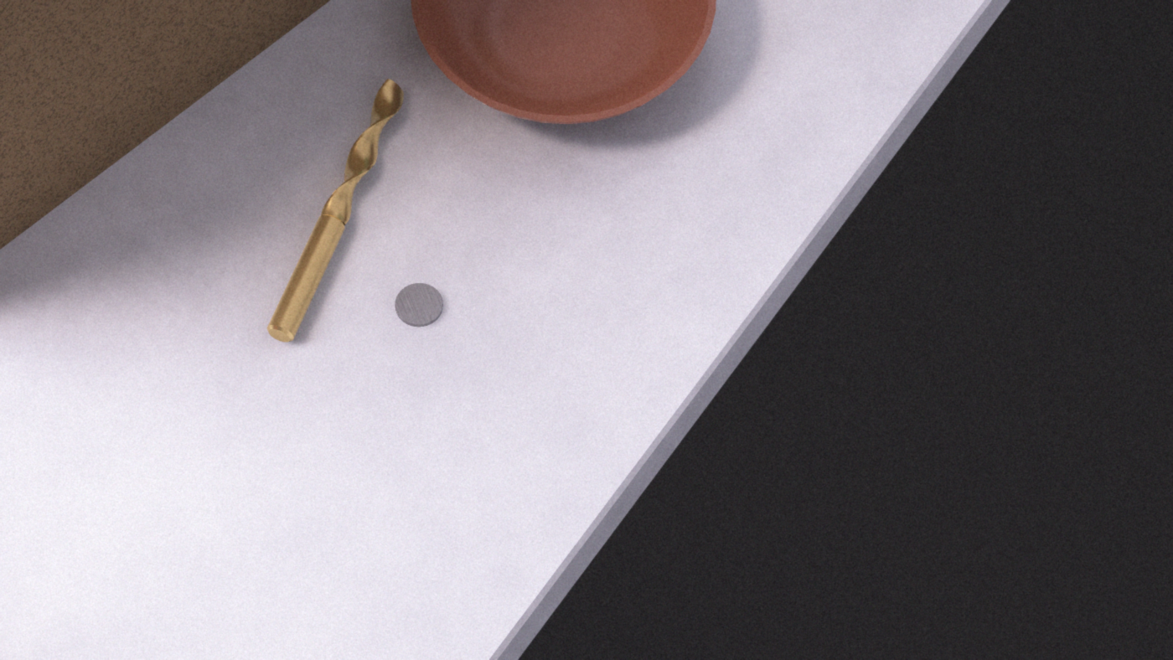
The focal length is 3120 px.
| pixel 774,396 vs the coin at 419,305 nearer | the coin at 419,305 |
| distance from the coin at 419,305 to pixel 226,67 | 0.13 meters |
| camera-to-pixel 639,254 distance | 1.20 meters |
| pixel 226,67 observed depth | 1.23 meters |
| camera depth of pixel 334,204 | 1.20 meters |
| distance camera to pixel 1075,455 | 2.16 meters |
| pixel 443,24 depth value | 1.24 meters |
